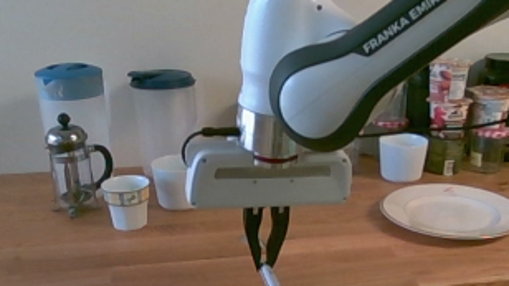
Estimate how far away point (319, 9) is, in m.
0.68
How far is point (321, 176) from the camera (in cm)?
80.6
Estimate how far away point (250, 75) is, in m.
0.72
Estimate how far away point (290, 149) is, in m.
0.75
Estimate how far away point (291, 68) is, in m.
0.61
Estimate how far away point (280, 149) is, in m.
0.75
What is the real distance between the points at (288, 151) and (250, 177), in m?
0.06
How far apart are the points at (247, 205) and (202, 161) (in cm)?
8.5
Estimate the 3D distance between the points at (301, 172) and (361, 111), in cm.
20.8
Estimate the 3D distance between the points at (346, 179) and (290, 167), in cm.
7.2
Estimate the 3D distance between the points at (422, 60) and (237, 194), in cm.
30.1
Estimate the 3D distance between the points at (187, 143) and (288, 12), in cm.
18.8
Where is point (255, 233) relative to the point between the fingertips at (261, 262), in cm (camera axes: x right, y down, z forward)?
-0.7, -3.7, -3.8
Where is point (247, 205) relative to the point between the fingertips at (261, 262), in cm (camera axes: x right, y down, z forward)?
-1.6, -7.1, -6.2
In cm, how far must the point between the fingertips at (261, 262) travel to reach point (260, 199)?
10.6
